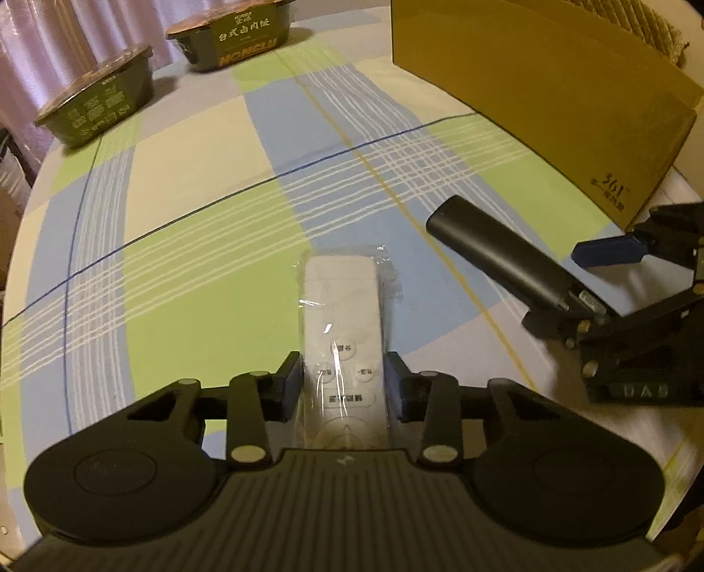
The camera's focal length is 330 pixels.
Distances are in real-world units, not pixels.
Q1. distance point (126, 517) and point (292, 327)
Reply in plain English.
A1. Close to 153 mm.

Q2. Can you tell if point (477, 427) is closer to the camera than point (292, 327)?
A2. Yes

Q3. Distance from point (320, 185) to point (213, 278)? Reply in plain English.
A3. Roughly 106 mm.

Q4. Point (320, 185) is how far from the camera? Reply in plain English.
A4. Looks like 244 mm.

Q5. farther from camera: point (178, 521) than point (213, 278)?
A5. No

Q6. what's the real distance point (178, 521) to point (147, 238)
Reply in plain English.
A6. That's roughly 249 mm.

